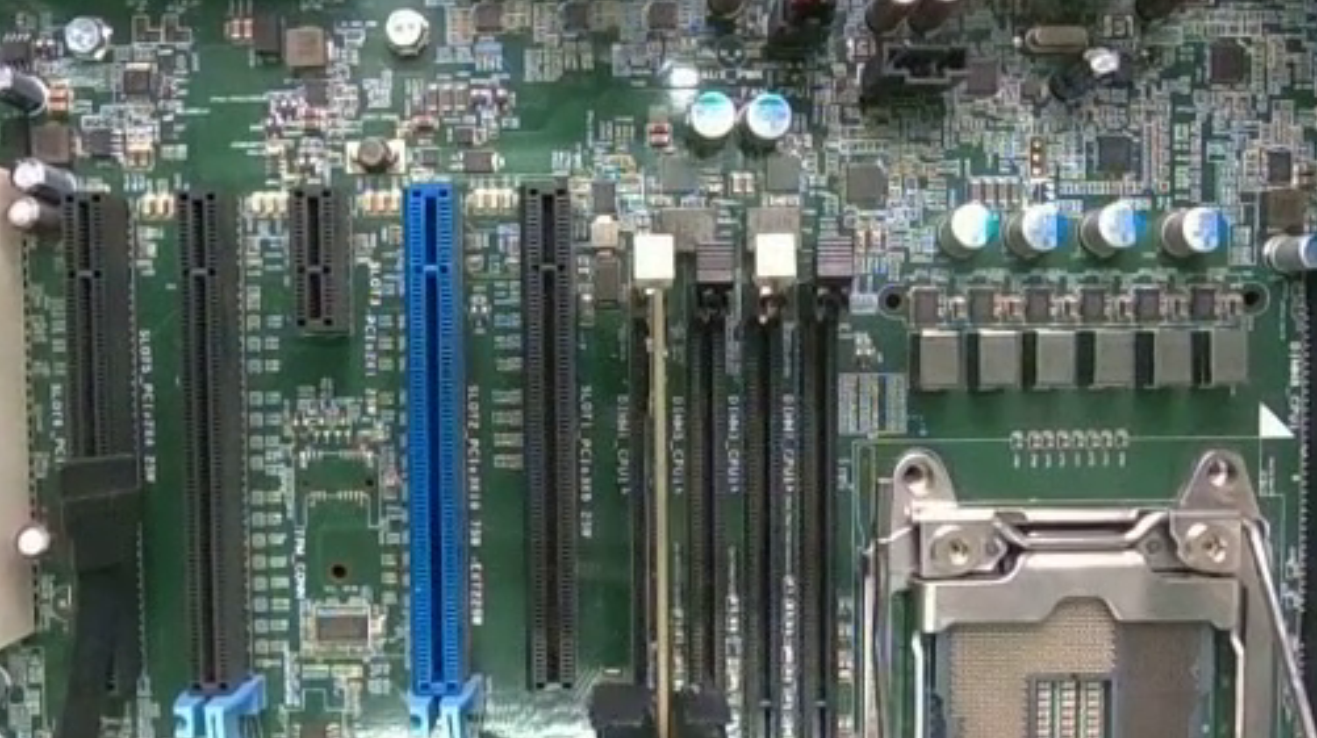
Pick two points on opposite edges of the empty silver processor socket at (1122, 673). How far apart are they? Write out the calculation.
Actual size ≈ 7.0 cm
Opposite edges: (900, 673), (1276, 673)
Apparent size = 1276 − 900 = 376 px
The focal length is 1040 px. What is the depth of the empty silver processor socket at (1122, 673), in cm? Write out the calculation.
Depth = focal length × actual size / apparent size = 1040 × 7.0 / 376 = 19.4 cm
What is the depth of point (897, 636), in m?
0.19
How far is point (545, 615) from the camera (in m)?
0.19
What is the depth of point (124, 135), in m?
0.19
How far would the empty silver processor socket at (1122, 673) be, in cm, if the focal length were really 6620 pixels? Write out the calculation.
Depth = focal length × actual size / apparent size = 6620 × 7.0 / 376 = 123.2 cm
